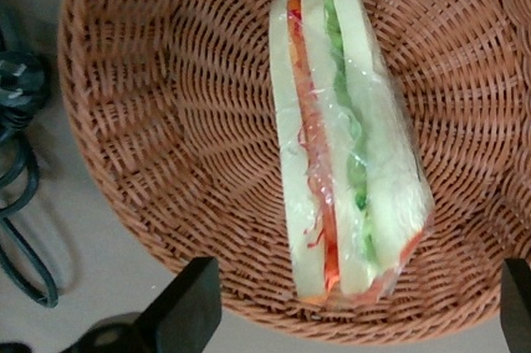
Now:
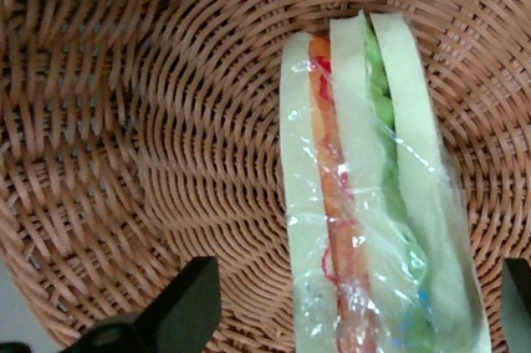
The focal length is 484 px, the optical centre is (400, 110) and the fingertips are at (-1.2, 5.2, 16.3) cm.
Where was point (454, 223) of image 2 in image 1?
[381, 107]
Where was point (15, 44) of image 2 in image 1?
[92, 17]
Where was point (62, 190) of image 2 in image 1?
[127, 125]
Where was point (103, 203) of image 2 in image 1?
[155, 135]
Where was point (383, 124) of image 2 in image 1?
[336, 49]
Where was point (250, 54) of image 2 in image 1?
[250, 15]
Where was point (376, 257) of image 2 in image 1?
[330, 129]
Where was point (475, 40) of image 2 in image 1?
out of view
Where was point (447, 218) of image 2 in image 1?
[376, 103]
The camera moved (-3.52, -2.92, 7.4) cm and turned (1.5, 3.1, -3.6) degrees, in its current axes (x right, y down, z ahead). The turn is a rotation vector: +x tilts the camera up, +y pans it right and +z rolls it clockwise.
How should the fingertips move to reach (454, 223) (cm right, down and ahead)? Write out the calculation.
In image 1: (381, 107)
Lens distortion: small
Corrected for the turn = (381, 107) rotated by (-1.5, -3.1, 3.6) degrees = (355, 118)
Parallax in y = 118 - 223 = -105 px
Pixels from centre = 118 - 110 = 8 px
Depth = (focal length * move down - pixels from centre * move ahead) / parallax = (484 * (-2.92) - 8 * 7.4) / (-105) = (-1413.28 - 59.2) / (-105) = -1472.48 / (-105) = 14.0 cm
Right of the camera = (x - centre x) * depth / focal length = (454 - 400) * 14.0 / 484 = 1.6 cm
Down from the camera = (y - centre y) * depth / focal length = (223 - 110) * 14.0 / 484 = 3.3 cm
From the fingertips = (right, down, depth) - fingertips = (1.6, 3.3, 14.0) - (-1.2, 5.2, 16.3) = (2.8, -1.9, -2.3) cm
Is that point where the fingertips would close? no
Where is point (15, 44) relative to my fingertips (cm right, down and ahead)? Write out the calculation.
In image 1: (92, 17)
Lens distortion: small
Corrected for the turn = (92, 17) rotated by (-1.5, -3.1, 3.6) degrees = (62, 6)
Parallax in x = 62 - 15 = 47 px
Pixels from centre = 62 - 400 = -338 px
Depth = (focal length * move right - pixels from centre * move ahead) / parallax = (484 * (-3.52) - (-338) * 7.4) / 47 = (-1703.68 - (-2501.2)) / 47 = 797.52 / 47 = 17.0 cm
Right of the camera = (x - centre x) * depth / focal length = (15 - 400) * 17.0 / 484 = -13.5 cm
Down from the camera = (y - centre y) * depth / focal length = (44 - 110) * 17.0 / 484 = -2.3 cm
From the fingertips = (right, down, depth) - fingertips = (-13.5, -2.3, 17.0) - (-1.2, 5.2, 16.3) = (-12.3, -7.5, 0.7) cm
Is that point where the fingertips would close? no
